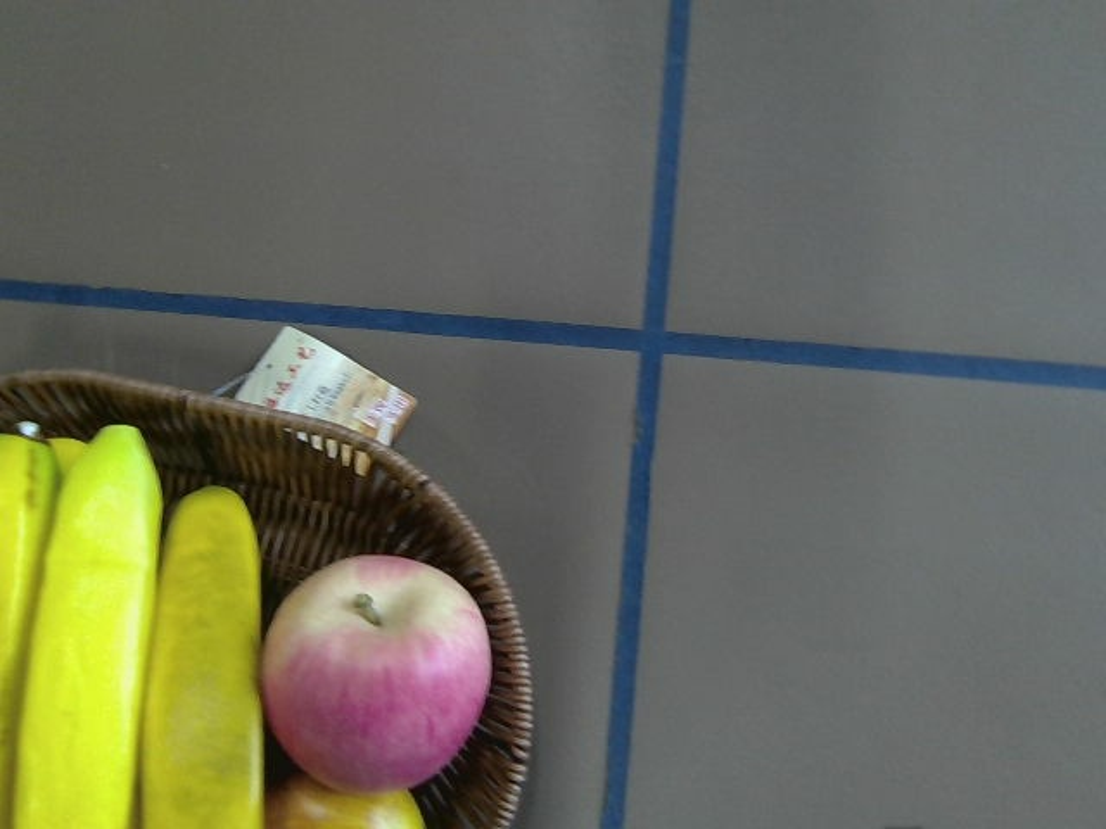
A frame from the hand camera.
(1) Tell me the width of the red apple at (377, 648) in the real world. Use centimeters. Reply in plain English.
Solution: Close to 7.9 cm.
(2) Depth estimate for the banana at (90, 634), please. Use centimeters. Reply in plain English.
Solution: 26.4 cm.
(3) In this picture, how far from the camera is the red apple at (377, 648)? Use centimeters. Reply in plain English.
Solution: Somewhere near 27.3 cm.
